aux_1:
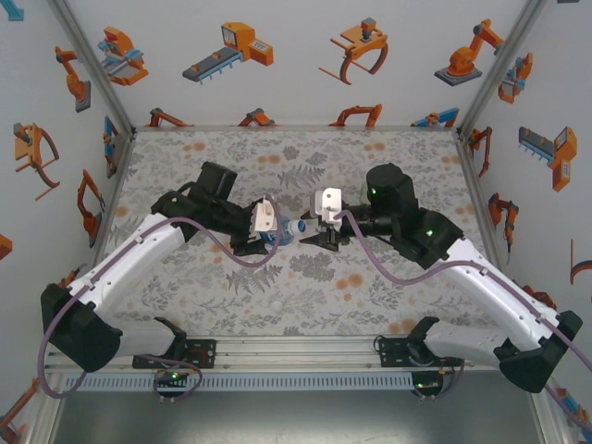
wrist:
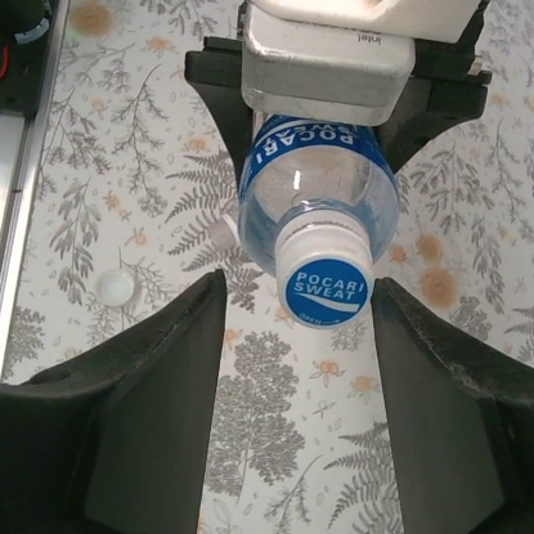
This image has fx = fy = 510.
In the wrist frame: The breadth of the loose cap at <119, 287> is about 32 millimetres.
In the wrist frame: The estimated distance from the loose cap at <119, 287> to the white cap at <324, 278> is 321 millimetres.
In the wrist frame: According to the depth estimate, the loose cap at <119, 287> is 420 millimetres from the camera.
